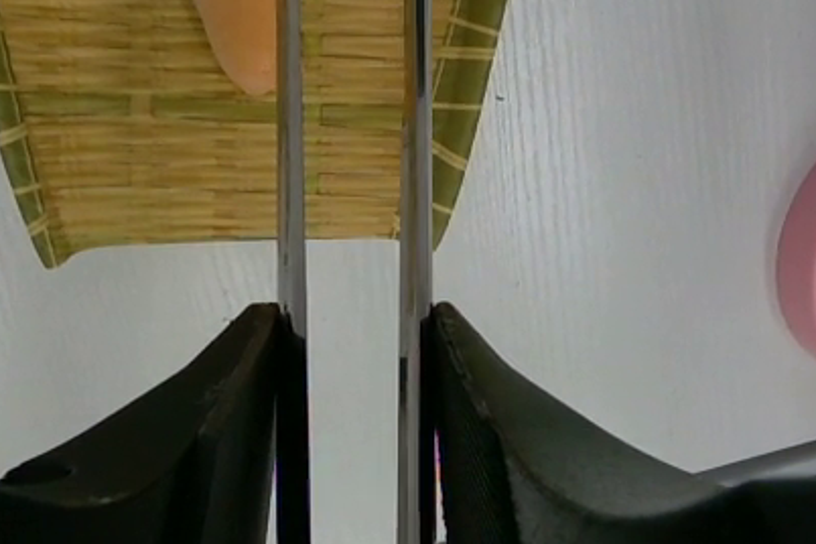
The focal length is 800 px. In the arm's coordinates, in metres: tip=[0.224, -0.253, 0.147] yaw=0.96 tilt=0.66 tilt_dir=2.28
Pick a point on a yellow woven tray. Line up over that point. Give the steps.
Yellow woven tray: at (128, 143)
Going straight down, the gripper lands at: (289, 201)
Gap right in the picture ≈ -0.048 m
Gap up in the picture ≈ 0.020 m
Picture right, in the arm's axes = (cos(yaw), sin(yaw)) = (cos(0.96), sin(0.96)) = (0.574, 0.819)
Picture up, in the arm's axes = (-sin(yaw), cos(yaw)) = (-0.819, 0.574)
Move = gap right × picture right + gap up × picture up = -0.048 × (0.574, 0.819) + 0.020 × (-0.819, 0.574) = (-0.044, -0.028) m
Target = tip + move = (0.224, -0.253) + (-0.044, -0.028) = (0.180, -0.281) m
Length of the move = √((-0.044)² + (-0.028)²) = 0.052 m
Lined up before the move (within 0.02 m)? 0.052 ≥ 0.02, so no
